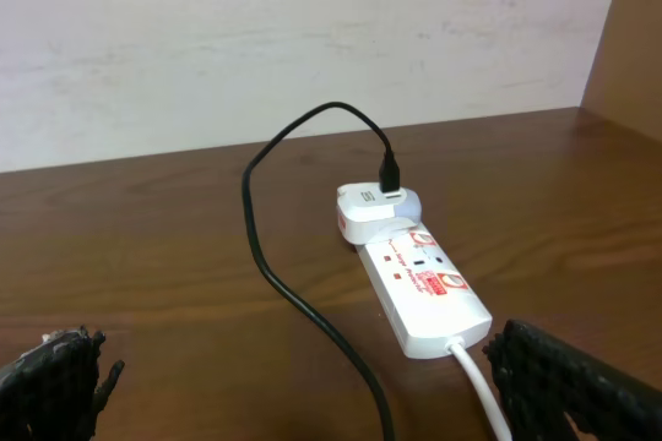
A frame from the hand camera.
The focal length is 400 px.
> Which way would a fan aimed from the socket located at column 426, row 288 at the charger located at column 265, row 245 push the air, left or right as seen by the camera?
left
> Moving the charger located at column 265, row 245 only sideways to close the gap with the white adapter located at column 370, row 211, does it go left or right?
right
> If this photo were rotated 180 degrees, which would then sit nearer the top edge, the white adapter located at column 370, row 211 or the socket located at column 426, row 288?
the socket
> For a loop over y counting up from 0 in top-left-origin pixel coordinates, which is reached first, the white adapter located at column 370, row 211 or the socket located at column 426, row 288?
the white adapter
